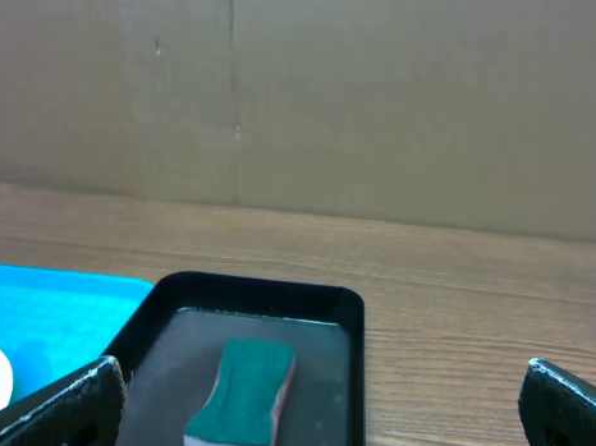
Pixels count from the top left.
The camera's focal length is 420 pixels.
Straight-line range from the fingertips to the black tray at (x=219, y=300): 32 cm.
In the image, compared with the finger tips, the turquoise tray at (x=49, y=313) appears higher.
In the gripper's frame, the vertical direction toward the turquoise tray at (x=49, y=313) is down.
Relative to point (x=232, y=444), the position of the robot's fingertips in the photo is higher.
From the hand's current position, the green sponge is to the left.
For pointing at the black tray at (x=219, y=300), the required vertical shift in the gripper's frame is down.
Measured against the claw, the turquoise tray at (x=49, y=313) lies left.
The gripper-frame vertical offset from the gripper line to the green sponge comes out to 15 cm down.
